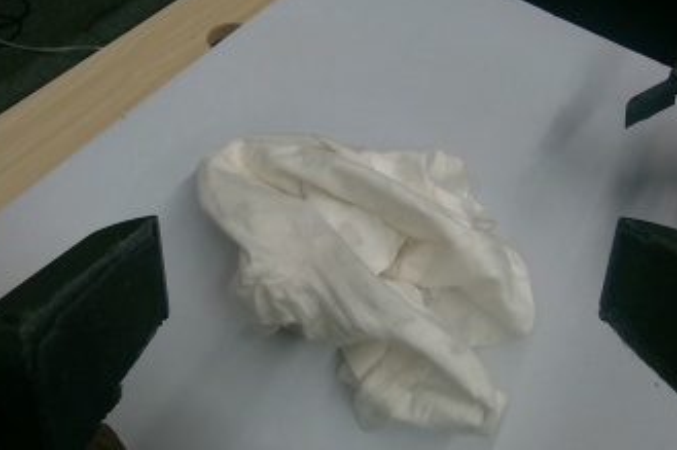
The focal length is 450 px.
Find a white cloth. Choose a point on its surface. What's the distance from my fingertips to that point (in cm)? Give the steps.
Where the fingertips would meet: pixel (381, 232), depth: about 11.4 cm
White cloth: pixel (396, 266), depth: about 29.4 cm
Forward = object depth - fingertip depth = 29.4 - 11.4 = 18.0 cm
Right of the fingertips: about 2.5 cm
Down from the fingertips: about 3.4 cm
Distance = sqrt(forward^2 + right^2 + down^2) = sqrt(18.0^2 + 2.5^2 + 3.4^2) = 18.5 cm
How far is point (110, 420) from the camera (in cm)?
26.5
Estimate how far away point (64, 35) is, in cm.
132.6
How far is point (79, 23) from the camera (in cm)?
135.8
